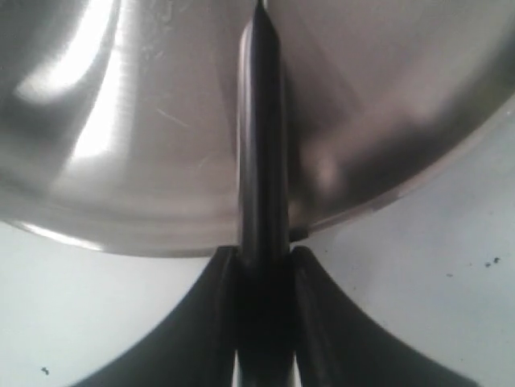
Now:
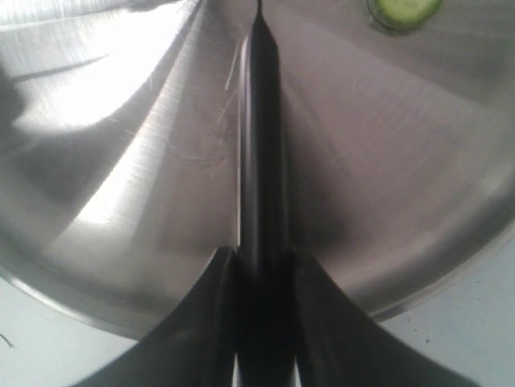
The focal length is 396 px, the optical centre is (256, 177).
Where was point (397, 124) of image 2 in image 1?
out of view
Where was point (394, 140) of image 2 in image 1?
out of view
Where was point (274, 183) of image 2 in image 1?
moved
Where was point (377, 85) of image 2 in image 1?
out of view
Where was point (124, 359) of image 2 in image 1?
on the gripper
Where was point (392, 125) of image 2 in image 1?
out of view
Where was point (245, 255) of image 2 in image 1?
on the gripper
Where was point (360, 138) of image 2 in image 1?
out of view
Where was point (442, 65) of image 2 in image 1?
out of view
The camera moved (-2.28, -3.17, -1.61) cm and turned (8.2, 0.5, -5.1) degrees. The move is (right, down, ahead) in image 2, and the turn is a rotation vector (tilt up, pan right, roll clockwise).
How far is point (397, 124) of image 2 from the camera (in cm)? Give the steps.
Same point in image 1: out of view, so can't triangulate
Depth by eye ≈ 14.3 cm
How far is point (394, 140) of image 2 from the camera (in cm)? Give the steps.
Same point in image 1: out of view, so can't triangulate
Depth by eye ≈ 14.4 cm
